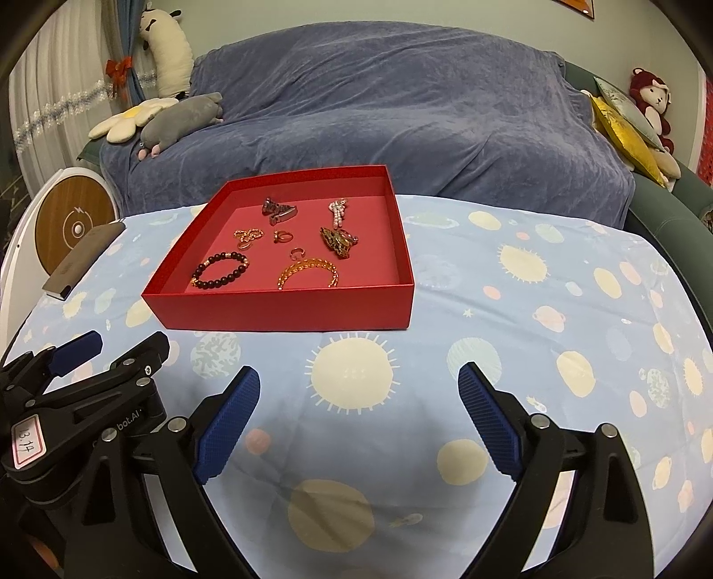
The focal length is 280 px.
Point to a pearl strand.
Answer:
(338, 210)

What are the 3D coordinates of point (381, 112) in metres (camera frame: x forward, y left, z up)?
(0.822, -0.088, 0.624)

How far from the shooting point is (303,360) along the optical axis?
8.09 inches

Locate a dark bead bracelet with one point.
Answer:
(219,271)

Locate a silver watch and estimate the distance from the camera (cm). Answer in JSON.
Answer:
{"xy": [279, 209], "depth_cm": 36.2}

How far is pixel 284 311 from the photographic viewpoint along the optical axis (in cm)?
20.4

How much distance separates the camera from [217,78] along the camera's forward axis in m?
1.016

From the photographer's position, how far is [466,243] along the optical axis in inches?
11.84

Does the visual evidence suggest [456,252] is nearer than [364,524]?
No

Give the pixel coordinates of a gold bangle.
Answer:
(309,271)

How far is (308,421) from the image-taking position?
0.171m

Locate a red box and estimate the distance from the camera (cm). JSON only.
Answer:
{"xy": [285, 314], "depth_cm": 20.7}

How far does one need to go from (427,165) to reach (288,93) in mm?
753

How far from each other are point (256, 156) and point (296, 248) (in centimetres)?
64.3

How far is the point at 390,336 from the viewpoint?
0.218 m

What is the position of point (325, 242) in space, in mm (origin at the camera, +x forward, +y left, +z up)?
(311, 36, 54)

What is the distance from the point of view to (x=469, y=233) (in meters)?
0.316

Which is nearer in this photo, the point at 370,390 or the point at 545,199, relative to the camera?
the point at 370,390

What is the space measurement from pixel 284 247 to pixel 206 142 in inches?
32.08

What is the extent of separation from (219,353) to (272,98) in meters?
1.218

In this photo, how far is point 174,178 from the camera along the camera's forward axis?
797 millimetres

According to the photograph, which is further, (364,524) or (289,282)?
(289,282)
